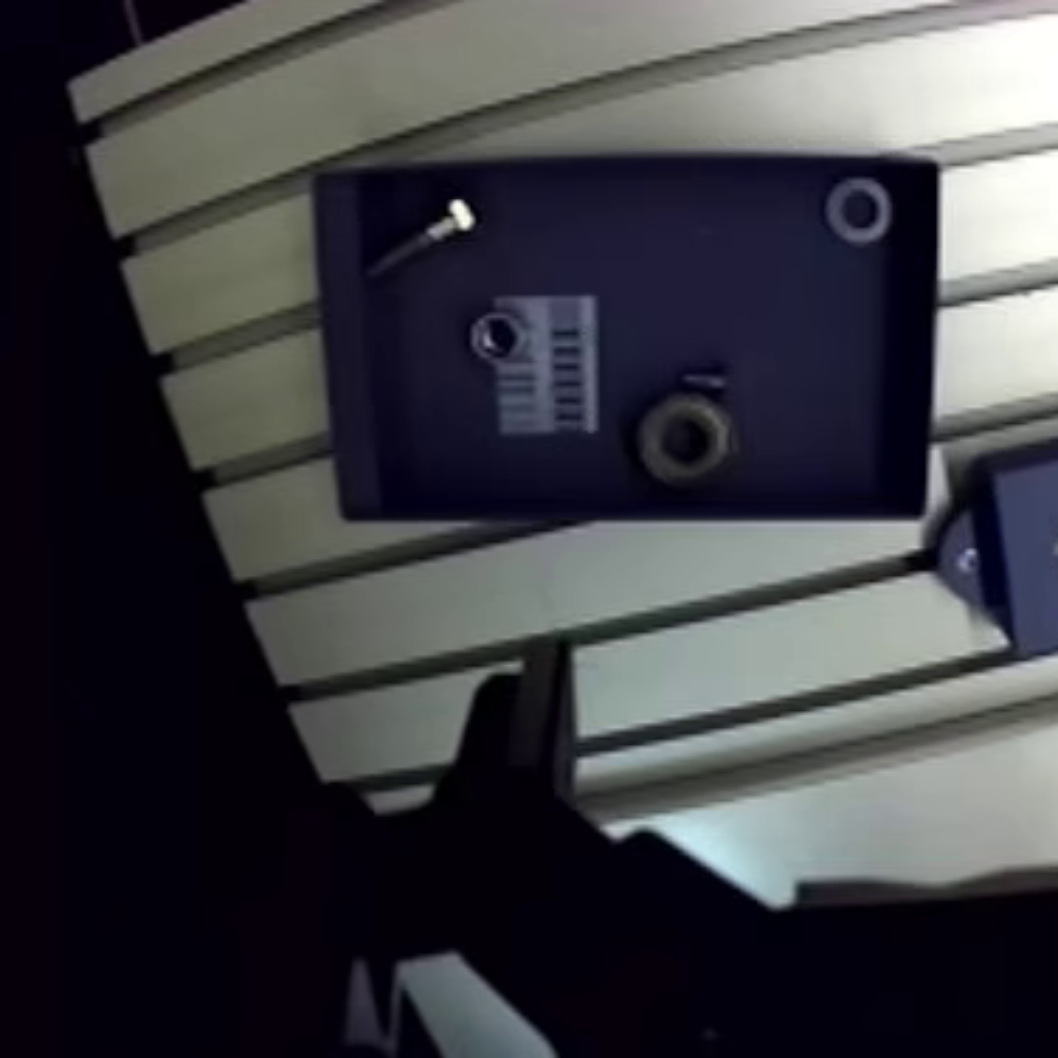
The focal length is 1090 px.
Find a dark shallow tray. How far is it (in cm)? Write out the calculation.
Pixel: (733, 288)
Opposite edges: (324, 336), (932, 336)
Size in the image = 932 - 324 = 608 px
True size ≈ 20.8 cm
Distance from the camera = focal length * true size / size in the image = 1090 * 20.8 / 608 = 37.3 cm
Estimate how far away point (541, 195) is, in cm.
36.3
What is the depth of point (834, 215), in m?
0.36
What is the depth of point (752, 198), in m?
0.36
